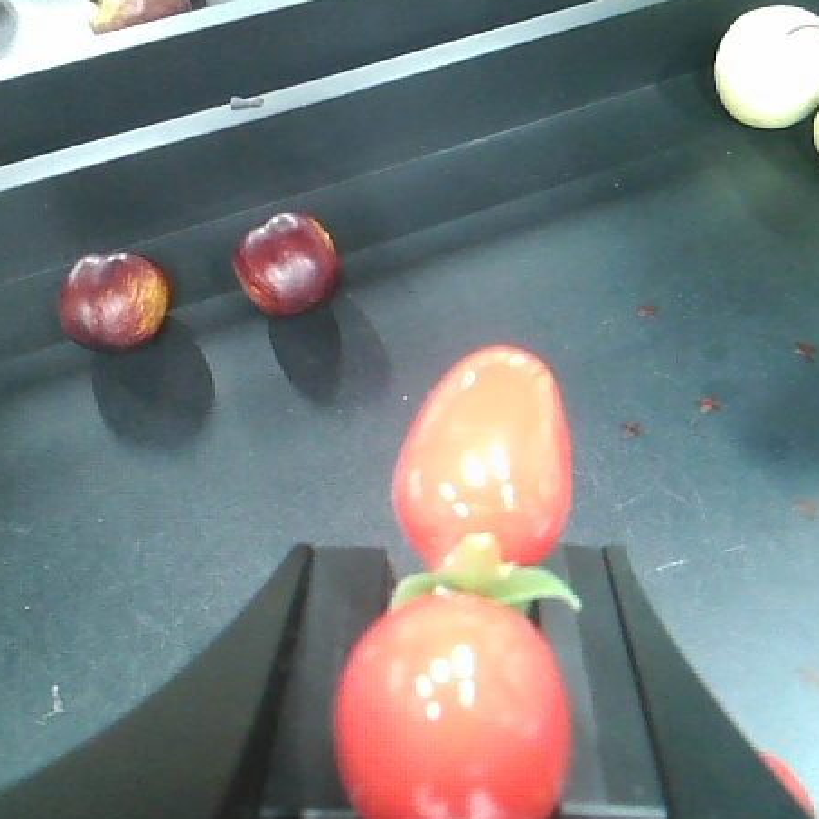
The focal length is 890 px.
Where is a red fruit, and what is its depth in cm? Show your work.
Location: (451, 709)
Edge pixels: (335, 723), (570, 723)
Apparent size = 570 - 335 = 235 px
Physical size ≈ 2.1 cm
Depth = focal length × physical size / apparent size = 890 × 2.1 / 235 = 8.0 cm
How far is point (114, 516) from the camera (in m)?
0.490
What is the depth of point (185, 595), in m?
0.458
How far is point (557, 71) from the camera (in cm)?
65.9
